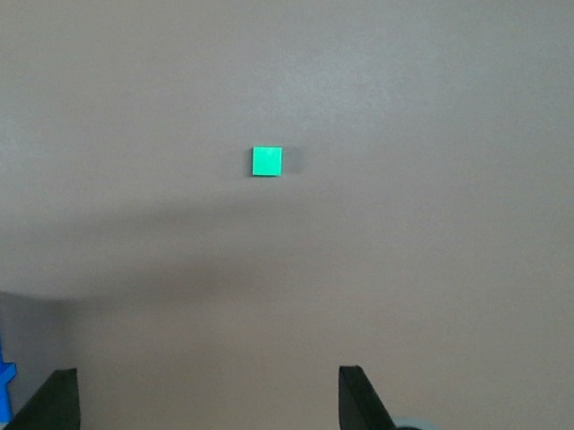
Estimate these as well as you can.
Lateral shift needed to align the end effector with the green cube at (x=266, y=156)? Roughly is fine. 0.05 meters to the right.
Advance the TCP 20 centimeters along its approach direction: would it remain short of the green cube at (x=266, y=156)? Yes.
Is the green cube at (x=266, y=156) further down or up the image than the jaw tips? Up.
